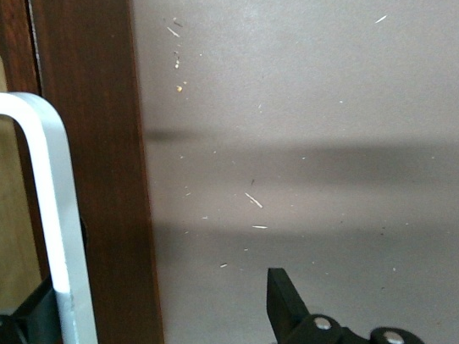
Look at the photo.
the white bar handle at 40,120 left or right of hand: Left.
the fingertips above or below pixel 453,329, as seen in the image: Above.
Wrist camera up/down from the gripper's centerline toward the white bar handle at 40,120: Up.
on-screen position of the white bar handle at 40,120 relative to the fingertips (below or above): Above.
